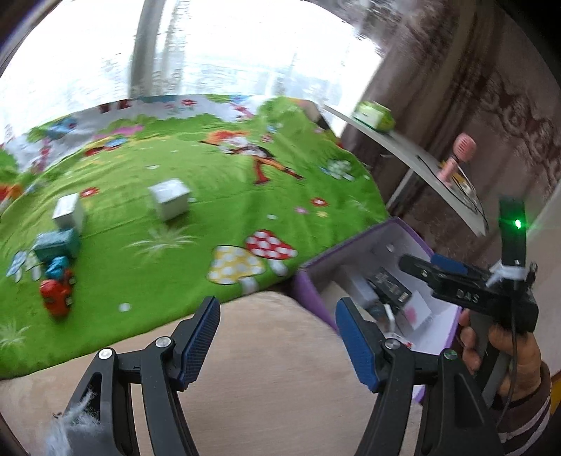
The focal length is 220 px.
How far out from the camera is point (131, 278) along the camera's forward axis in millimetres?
195

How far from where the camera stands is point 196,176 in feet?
1.111

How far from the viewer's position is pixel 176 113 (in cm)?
48.9

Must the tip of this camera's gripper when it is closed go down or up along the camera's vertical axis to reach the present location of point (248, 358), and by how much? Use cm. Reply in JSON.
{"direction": "down", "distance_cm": 4.3}

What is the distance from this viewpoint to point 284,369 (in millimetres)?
127

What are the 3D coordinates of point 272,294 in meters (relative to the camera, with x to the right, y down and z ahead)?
(-0.004, 0.056, 0.230)

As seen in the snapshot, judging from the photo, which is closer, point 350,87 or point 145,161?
point 145,161

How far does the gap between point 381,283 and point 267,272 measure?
22.2cm

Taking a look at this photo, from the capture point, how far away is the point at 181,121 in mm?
483

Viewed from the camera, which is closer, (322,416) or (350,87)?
(322,416)

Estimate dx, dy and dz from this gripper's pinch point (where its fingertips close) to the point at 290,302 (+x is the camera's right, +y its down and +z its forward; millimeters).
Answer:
(16, 28, 94)

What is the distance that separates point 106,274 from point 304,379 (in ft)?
0.740

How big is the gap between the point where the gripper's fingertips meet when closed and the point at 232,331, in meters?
0.053

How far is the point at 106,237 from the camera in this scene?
0.214 metres

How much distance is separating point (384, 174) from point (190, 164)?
125.9 cm

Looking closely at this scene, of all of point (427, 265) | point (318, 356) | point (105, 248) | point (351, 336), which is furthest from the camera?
point (105, 248)

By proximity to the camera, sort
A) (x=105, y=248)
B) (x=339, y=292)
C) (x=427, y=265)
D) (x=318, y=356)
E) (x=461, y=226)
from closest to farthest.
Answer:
(x=318, y=356)
(x=427, y=265)
(x=105, y=248)
(x=339, y=292)
(x=461, y=226)

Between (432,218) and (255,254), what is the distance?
1541 millimetres

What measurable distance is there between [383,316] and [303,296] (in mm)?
175

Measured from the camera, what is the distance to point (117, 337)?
15.0 centimetres

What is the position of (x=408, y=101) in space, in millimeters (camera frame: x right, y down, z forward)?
(704, -751, 811)

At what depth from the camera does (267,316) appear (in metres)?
0.178

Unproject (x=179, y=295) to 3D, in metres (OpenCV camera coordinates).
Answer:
(-0.099, 0.053, 0.201)

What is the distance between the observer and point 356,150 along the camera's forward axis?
3.366 ft

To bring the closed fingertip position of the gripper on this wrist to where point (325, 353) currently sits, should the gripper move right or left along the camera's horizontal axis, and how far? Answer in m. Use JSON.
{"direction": "right", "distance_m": 0.038}

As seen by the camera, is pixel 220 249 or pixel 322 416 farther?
pixel 220 249

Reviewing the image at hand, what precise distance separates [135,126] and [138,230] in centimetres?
39.9
